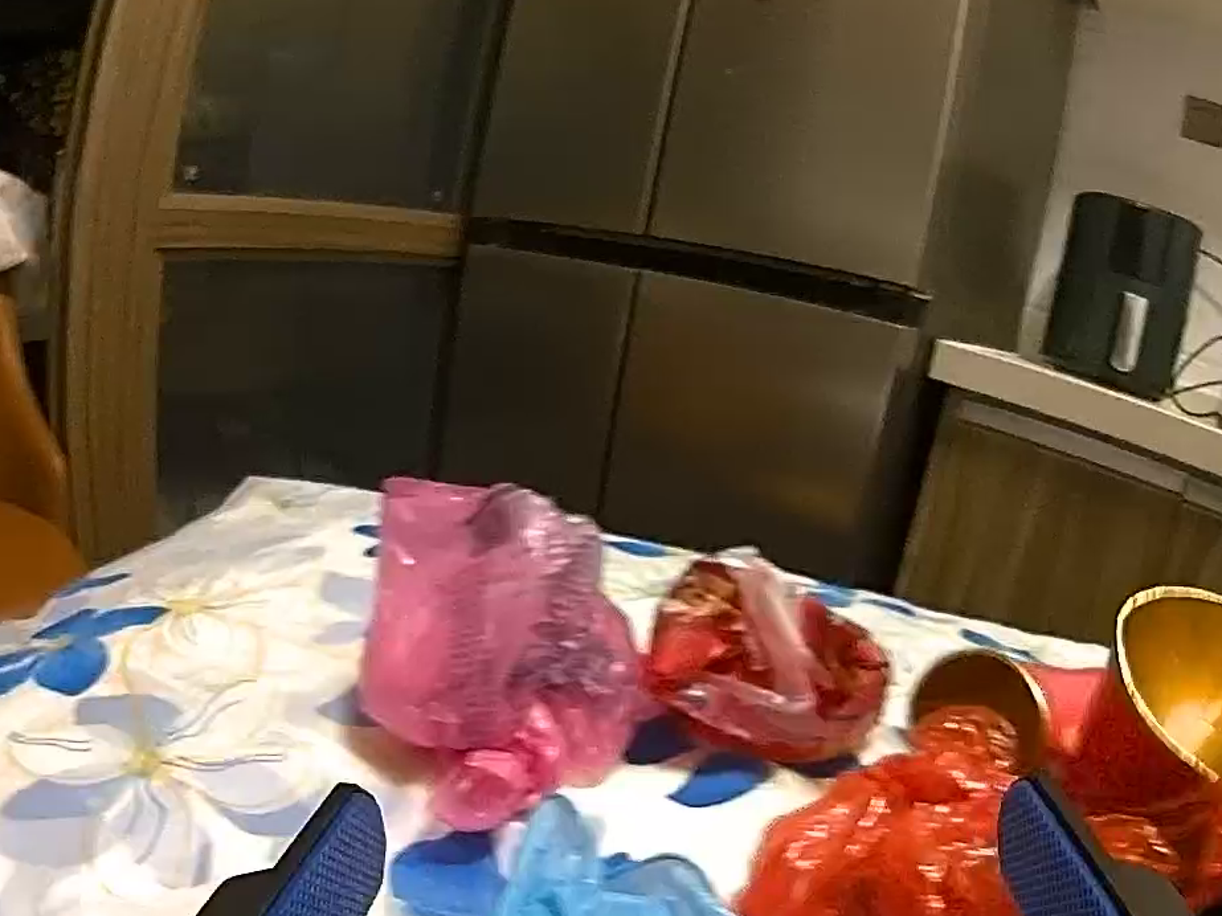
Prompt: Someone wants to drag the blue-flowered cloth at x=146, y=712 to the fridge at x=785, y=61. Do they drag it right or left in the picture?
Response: right

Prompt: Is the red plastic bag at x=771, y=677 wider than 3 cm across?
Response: Yes

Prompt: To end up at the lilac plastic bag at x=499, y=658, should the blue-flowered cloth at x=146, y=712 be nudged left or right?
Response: right

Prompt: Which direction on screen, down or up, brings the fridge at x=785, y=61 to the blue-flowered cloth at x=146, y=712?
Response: down

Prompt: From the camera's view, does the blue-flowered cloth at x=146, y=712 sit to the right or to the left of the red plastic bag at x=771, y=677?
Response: left

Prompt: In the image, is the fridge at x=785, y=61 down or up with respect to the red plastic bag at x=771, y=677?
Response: up

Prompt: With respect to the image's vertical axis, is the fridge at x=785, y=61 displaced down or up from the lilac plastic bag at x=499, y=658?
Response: up

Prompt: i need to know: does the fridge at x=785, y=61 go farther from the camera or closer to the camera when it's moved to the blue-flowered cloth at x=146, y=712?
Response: closer

